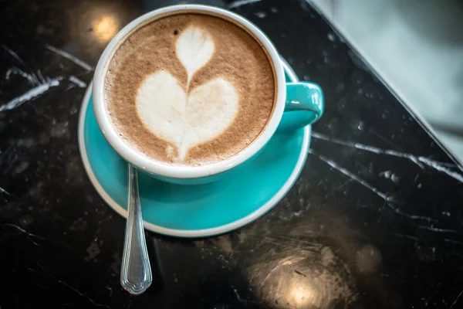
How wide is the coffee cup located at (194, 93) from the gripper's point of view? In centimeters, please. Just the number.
10.6
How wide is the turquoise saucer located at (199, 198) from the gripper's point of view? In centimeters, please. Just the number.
12.8
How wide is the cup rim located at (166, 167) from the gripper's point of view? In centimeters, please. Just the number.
11.1
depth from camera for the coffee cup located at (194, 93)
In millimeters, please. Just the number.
384
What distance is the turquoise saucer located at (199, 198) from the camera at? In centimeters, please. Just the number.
40.3
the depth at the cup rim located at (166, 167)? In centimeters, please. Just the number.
36.3
